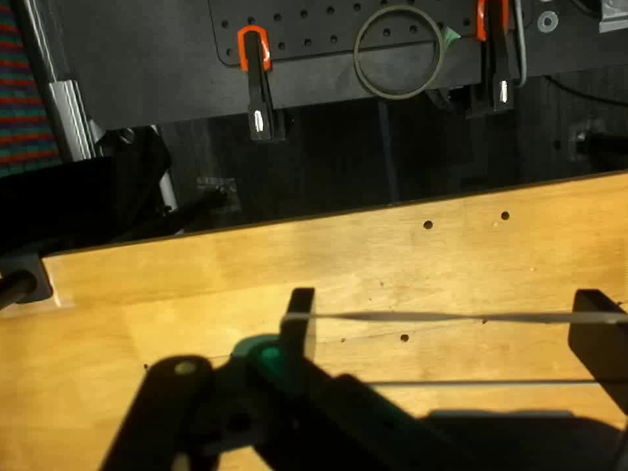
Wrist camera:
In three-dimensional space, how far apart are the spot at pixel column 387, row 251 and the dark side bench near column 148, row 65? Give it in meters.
0.325
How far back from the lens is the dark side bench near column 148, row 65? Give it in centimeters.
53.4
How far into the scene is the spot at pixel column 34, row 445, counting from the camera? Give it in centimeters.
62.0
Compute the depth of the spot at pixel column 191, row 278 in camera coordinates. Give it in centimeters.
54.2
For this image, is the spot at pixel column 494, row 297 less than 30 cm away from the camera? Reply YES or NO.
NO.
